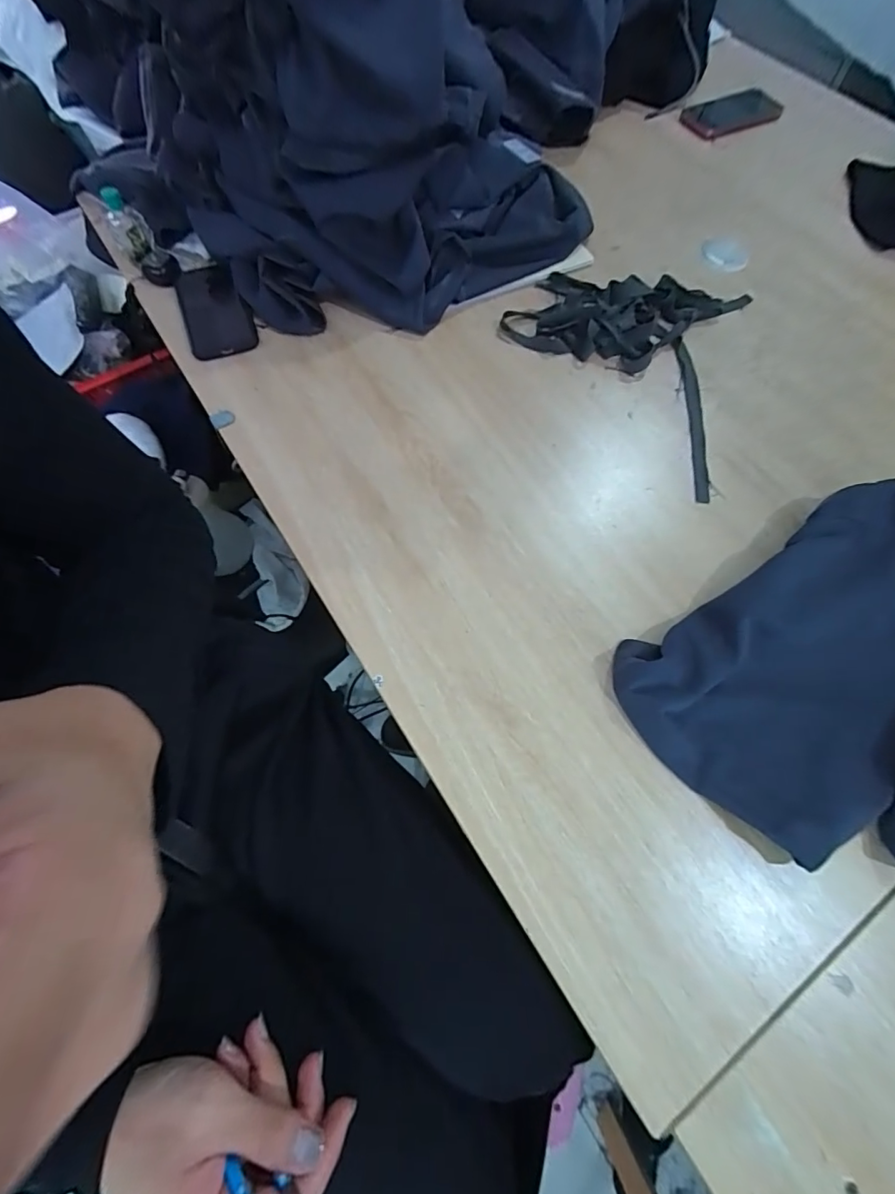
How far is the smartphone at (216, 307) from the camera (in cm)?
58.7
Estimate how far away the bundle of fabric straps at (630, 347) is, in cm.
55.9
